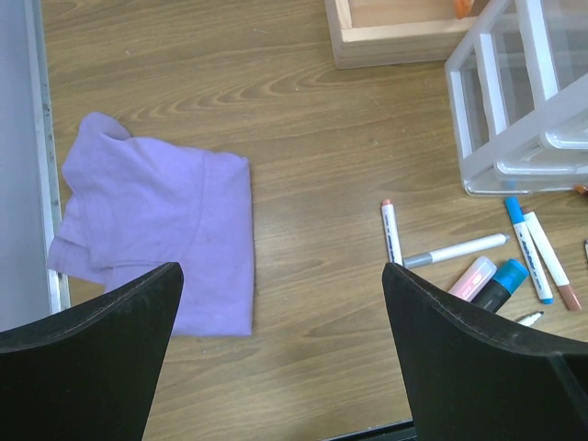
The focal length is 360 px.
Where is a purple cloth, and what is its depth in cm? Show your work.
Pixel: (152, 202)
Edge pixels: (68, 203), (253, 259)
Span in the image = √((253 - 68)² + (259 - 203)²) = 193 px
Real span ≈ 21.2 cm
Depth = focal length · real span / span in the image = 360 · 21.2 / 193 = 39.5 cm
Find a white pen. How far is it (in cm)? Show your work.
Pixel: (531, 257)
Edge pixels: (509, 198), (548, 303)
Span in the image = √((548 - 509)² + (303 - 198)²) = 112 px
Real span ≈ 12.1 cm
Depth = focal length · real span / span in the image = 360 · 12.1 / 112 = 38.9 cm
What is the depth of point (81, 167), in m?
0.37
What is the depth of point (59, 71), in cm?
42.5
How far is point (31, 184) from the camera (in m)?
0.43
